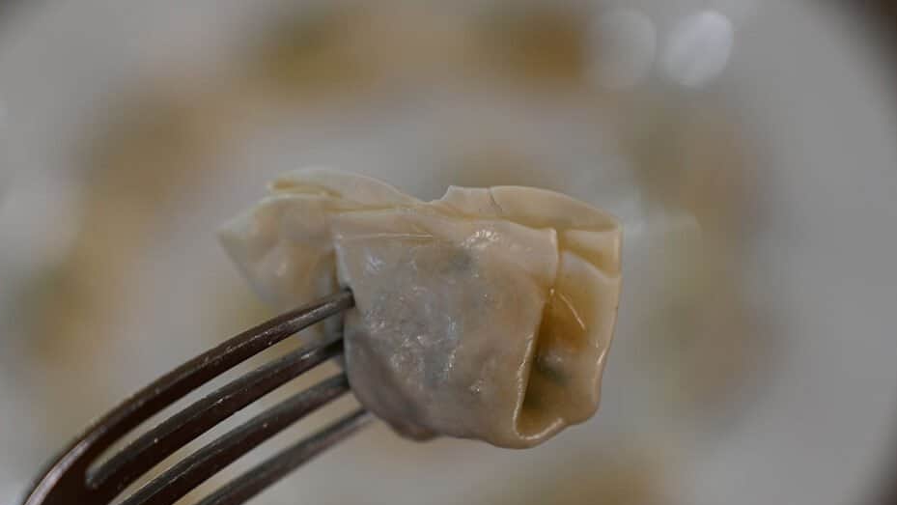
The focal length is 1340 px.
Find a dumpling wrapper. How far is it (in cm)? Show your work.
Pixel: (448, 298)
Edge pixels: (232, 221), (605, 355)
Apparent span = √((605 - 232)² + (355 - 221)²) = 396 px
Physical span ≈ 4.6 cm
Distance from the camera = focal length · physical span / apparent span = 1340 · 4.6 / 396 = 15.6 cm
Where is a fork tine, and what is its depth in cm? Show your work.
Pixel: (202, 373)
Edge pixels: (70, 456), (347, 290)
Apparent span = √((347 - 70)² + (456 - 290)²) = 323 px
Physical span ≈ 3.3 cm
Distance from the camera = focal length · physical span / apparent span = 1340 · 3.3 / 323 = 13.7 cm
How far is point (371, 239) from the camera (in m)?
0.156
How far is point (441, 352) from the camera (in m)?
0.153
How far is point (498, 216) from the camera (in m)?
0.156
